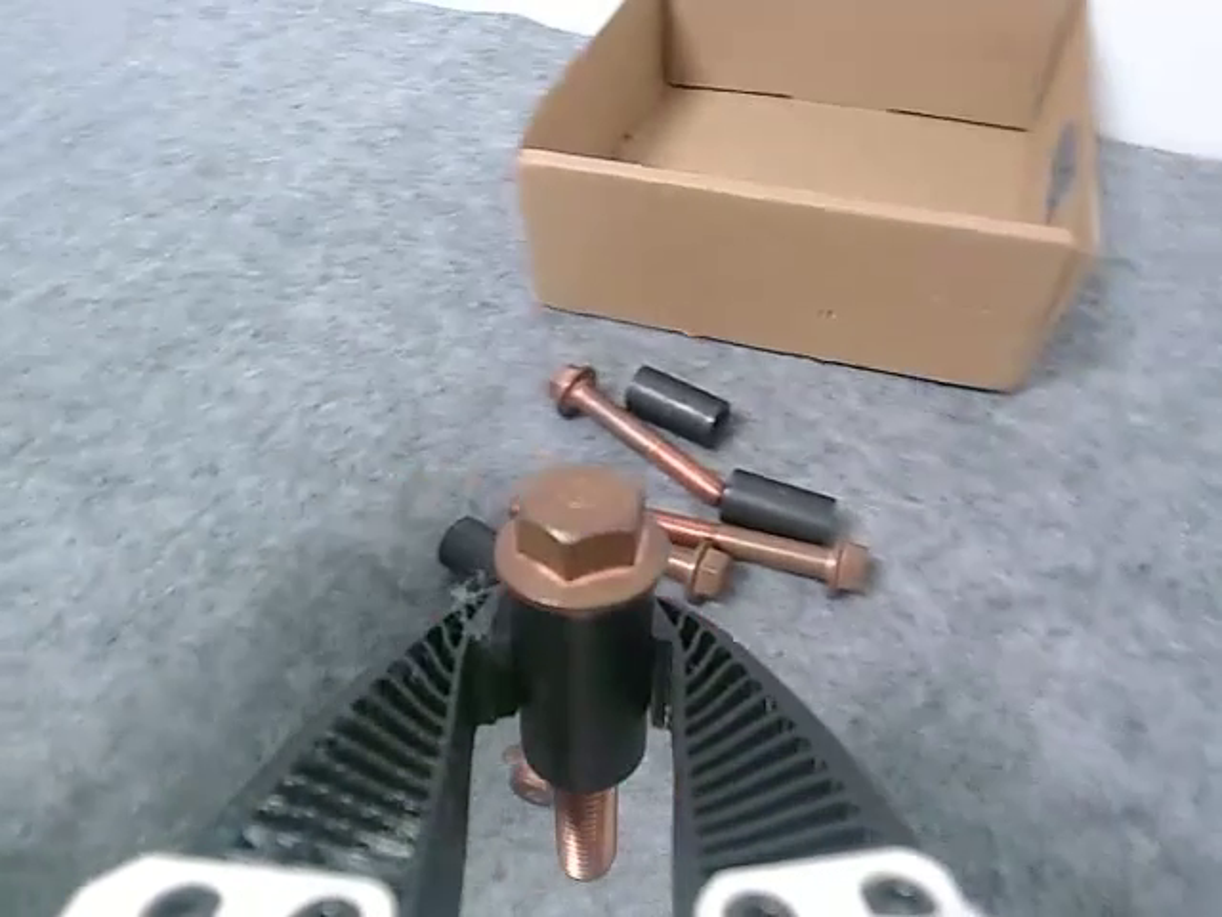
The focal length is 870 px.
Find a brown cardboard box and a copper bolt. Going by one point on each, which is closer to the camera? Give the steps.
Brown cardboard box: pixel (732, 125), depth ≈ 42.0 cm
Copper bolt: pixel (575, 386), depth ≈ 30.3 cm
Compare the depths: 30.3 < 42.0
Closer to the camera: copper bolt
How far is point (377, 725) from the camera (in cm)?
9.7
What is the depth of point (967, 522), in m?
0.280
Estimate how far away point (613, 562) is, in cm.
11.1
